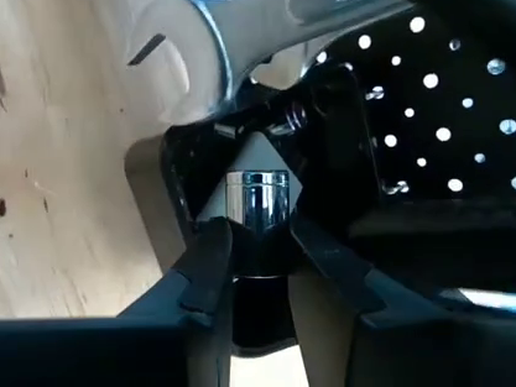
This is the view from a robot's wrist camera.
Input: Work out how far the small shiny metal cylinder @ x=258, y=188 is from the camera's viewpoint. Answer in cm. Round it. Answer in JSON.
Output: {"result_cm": 10}
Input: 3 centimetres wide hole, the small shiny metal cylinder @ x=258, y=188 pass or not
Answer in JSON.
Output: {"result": true}
